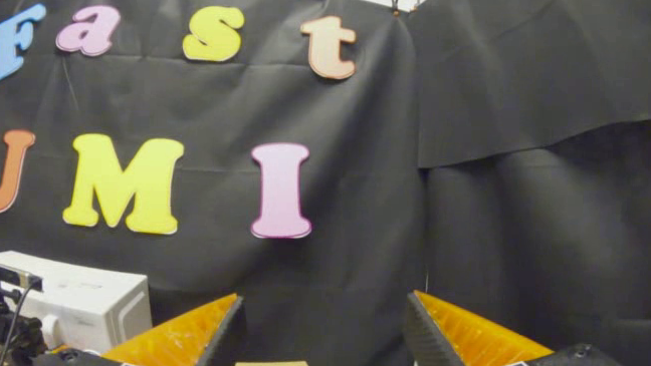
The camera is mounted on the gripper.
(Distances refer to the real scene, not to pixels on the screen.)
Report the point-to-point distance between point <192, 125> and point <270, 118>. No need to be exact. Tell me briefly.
~9 in
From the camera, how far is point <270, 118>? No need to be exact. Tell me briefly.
38 in.
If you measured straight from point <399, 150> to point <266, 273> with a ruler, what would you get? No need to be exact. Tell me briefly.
The distance is about 24 in.
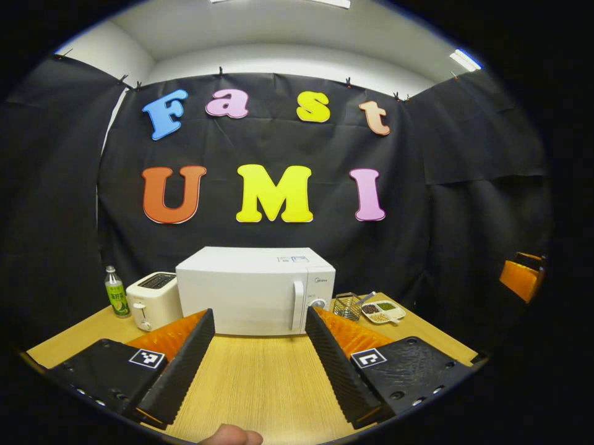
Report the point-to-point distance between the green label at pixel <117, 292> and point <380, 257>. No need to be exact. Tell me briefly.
~45 in
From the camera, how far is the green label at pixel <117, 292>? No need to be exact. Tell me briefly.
14 in.
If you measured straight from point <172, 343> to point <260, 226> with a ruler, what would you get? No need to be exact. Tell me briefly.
The distance is about 31 in.
